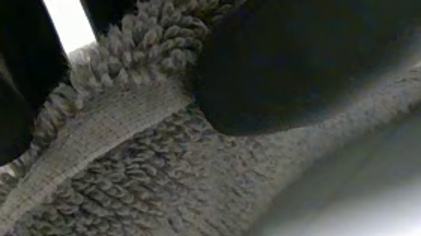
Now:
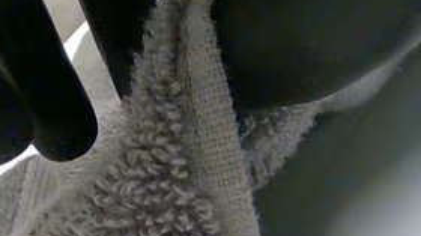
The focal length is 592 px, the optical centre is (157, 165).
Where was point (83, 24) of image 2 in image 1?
out of view
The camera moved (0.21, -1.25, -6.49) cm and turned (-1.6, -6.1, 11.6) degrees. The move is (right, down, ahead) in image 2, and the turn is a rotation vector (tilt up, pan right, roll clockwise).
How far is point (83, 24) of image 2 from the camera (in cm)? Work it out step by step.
Same point in image 1: out of view, so can't triangulate
Depth by eye ≈ 73.3 cm
